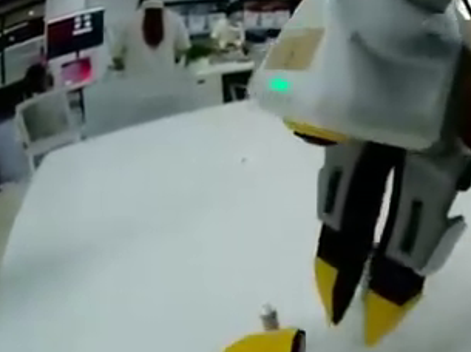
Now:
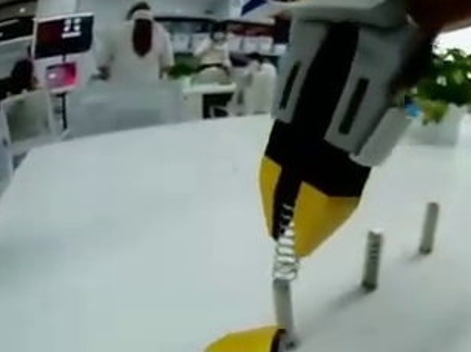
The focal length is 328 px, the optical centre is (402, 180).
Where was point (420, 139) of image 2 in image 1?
hidden
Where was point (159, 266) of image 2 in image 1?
[169, 276]
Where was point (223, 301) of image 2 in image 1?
[228, 313]
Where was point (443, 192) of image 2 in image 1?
hidden
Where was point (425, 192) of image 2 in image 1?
hidden
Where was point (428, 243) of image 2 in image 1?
hidden
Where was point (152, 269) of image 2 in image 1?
[162, 280]
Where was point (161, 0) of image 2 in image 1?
out of view
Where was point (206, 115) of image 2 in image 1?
[226, 95]
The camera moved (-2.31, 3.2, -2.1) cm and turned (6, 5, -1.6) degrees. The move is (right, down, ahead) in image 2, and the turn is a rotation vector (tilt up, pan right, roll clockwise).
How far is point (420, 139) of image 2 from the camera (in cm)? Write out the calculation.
Same point in image 1: hidden, so can't triangulate
Estimated depth ≈ 104.7 cm
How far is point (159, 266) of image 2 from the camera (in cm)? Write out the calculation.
Same point in image 1: (169, 276)
Lens distortion: too large to triangulate
Estimated depth ≈ 25.3 cm
